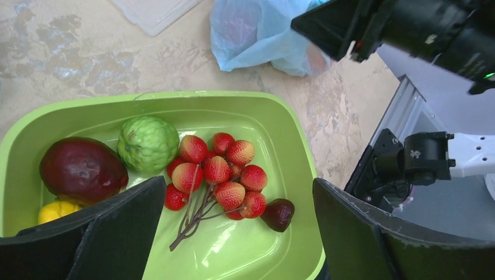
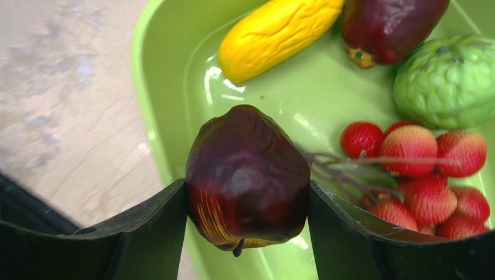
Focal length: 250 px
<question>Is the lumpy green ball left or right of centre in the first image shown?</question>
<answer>left</answer>
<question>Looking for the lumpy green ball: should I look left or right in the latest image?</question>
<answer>right</answer>
